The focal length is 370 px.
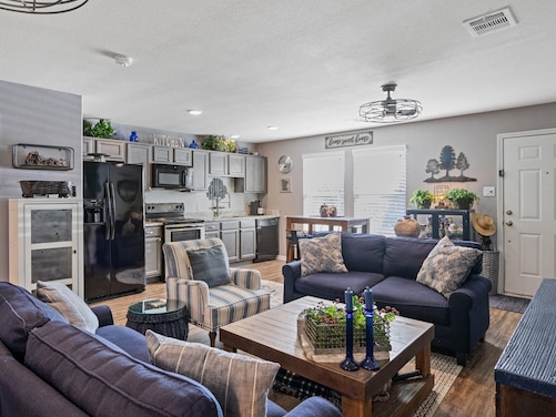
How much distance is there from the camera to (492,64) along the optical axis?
328cm

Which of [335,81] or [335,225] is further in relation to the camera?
[335,225]

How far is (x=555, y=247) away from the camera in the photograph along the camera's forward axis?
4.70 metres

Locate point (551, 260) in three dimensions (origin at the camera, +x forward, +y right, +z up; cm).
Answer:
(473, 325, -62)

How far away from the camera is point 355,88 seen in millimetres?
3882

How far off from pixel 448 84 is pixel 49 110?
4.07m

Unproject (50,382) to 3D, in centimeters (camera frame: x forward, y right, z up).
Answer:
(107, -68, -52)

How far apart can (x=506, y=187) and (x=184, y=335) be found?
14.4ft

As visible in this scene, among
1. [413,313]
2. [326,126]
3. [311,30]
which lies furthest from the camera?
[326,126]

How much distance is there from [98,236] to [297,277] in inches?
99.1

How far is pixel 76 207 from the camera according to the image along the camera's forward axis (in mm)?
3668

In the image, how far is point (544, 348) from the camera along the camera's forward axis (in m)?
1.58

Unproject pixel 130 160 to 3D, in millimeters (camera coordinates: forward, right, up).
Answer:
(5369, -2199, 719)

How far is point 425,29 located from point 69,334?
2.70 metres

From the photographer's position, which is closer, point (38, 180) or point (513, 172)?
point (38, 180)

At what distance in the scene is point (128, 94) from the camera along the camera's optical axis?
3.96 m

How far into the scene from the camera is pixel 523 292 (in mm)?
4912

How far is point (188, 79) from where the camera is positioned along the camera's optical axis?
11.4 ft

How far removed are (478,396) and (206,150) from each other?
5.28 m

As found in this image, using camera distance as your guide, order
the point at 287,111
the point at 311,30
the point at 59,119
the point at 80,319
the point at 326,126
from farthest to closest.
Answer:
the point at 326,126 → the point at 287,111 → the point at 59,119 → the point at 311,30 → the point at 80,319

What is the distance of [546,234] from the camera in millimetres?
4753

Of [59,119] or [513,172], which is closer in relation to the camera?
[59,119]

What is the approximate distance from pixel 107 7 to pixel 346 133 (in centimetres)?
491
